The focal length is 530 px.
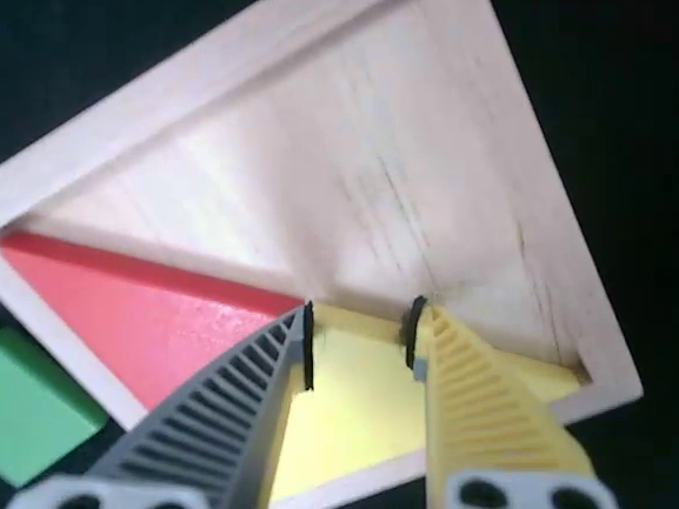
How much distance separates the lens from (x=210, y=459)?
8.3 centimetres

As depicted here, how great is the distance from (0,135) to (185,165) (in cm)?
3.9

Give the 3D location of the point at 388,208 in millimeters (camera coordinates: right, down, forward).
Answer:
(11, -10, 117)

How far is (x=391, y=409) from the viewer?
0.139m

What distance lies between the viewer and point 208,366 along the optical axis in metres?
0.102

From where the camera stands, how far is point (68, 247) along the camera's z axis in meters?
0.121

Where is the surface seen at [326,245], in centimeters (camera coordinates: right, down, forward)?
(-0.3, -0.2, 12.1)

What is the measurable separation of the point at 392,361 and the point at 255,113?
6.7cm

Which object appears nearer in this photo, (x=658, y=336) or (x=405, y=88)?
(x=405, y=88)

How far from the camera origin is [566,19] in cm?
10.0

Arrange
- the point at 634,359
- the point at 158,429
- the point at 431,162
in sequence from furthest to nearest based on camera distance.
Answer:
the point at 634,359
the point at 431,162
the point at 158,429

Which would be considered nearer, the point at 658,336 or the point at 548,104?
the point at 548,104

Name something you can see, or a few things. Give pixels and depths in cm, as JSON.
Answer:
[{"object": "red triangle", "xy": [141, 313], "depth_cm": 12.4}, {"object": "green square", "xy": [28, 406], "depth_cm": 13.3}, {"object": "tray", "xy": [528, 192], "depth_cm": 11.3}, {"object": "yellow triangle", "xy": [352, 419], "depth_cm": 14.1}]

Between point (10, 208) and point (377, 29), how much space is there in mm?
86

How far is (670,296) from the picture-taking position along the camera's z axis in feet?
0.414

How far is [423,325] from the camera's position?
0.388 ft

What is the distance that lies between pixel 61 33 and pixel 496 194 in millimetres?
93

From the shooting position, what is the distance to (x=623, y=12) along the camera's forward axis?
0.099 metres
